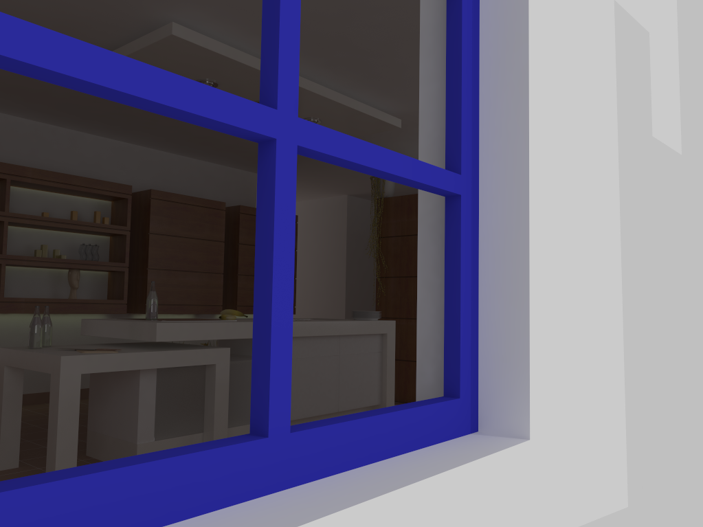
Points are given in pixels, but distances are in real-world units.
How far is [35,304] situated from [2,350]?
1857mm

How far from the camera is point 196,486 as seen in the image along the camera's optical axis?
545mm

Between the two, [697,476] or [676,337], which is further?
[697,476]

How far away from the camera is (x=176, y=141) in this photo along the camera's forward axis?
6.00 meters

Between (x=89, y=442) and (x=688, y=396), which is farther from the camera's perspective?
(x=89, y=442)

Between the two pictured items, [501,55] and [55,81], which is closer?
[55,81]

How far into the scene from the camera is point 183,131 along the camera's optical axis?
566 centimetres

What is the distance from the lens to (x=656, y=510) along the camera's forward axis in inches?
55.7

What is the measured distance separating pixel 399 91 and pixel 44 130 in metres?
3.26

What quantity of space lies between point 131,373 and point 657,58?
9.49 ft

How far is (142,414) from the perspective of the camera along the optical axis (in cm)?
328

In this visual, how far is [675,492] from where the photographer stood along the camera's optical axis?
5.12ft

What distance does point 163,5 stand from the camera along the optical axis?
327cm

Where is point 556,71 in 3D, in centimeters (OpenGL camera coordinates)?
(34, 32, -102)

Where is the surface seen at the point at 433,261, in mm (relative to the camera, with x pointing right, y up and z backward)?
(138, 3, -1018)

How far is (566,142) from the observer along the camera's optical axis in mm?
1045

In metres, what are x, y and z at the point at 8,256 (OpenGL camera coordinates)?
(-2.73, 0.05, -4.86)

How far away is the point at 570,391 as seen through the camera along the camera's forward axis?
1023 mm

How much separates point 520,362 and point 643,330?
0.62 metres

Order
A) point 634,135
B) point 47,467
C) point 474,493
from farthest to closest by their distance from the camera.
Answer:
point 47,467 → point 634,135 → point 474,493

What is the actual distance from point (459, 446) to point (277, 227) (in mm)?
422

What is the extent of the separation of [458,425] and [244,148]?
564 centimetres

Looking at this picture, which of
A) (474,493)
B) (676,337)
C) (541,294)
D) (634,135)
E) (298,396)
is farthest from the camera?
(298,396)
